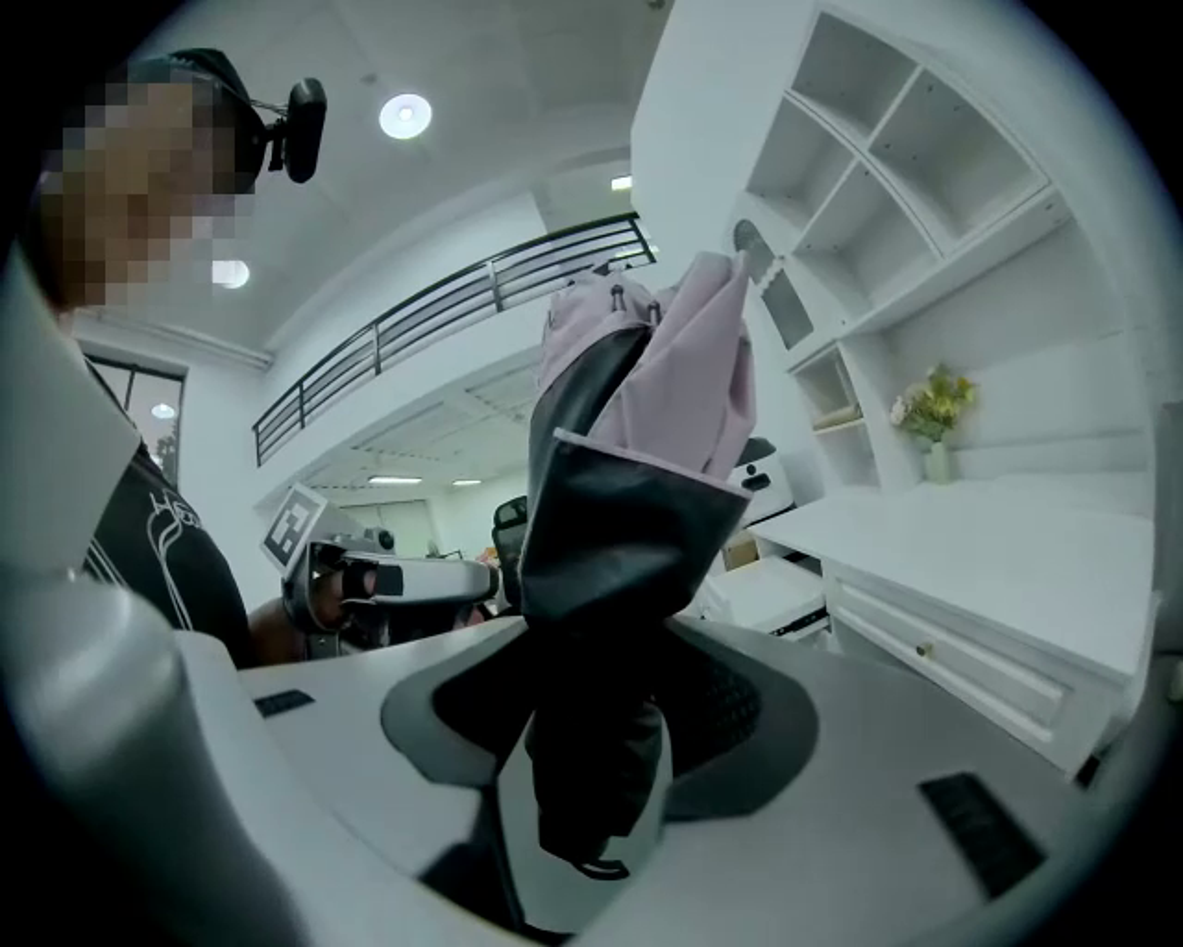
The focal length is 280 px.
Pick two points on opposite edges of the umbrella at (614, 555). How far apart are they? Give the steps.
Actual span ≈ 6.2 cm
Opposite edges: (523, 549), (709, 563)
Span in pixels = √((709 - 523)² + (563 - 549)²) = 187 px
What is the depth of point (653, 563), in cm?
8.4
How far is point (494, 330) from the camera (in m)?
2.310
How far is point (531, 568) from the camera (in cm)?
9.1
